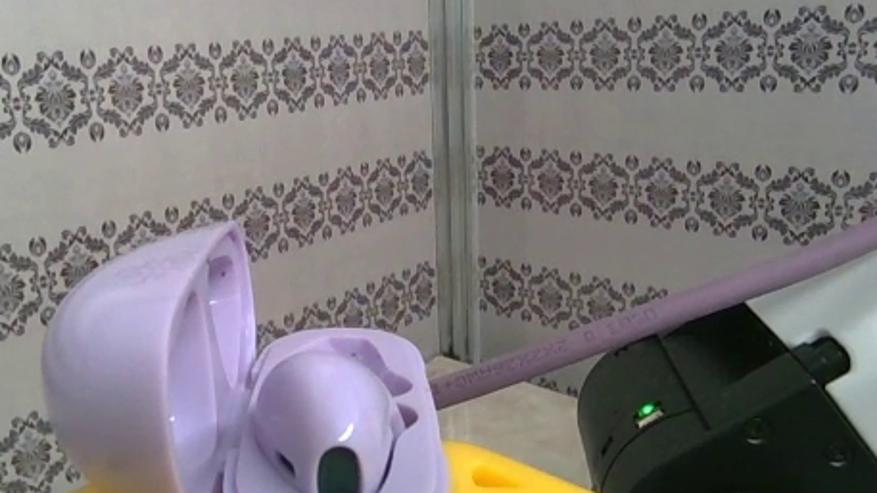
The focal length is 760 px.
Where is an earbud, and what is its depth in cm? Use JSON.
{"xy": [329, 421], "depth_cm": 6.2}
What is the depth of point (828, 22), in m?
0.606
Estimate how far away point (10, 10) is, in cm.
53.1
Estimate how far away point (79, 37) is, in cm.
57.0
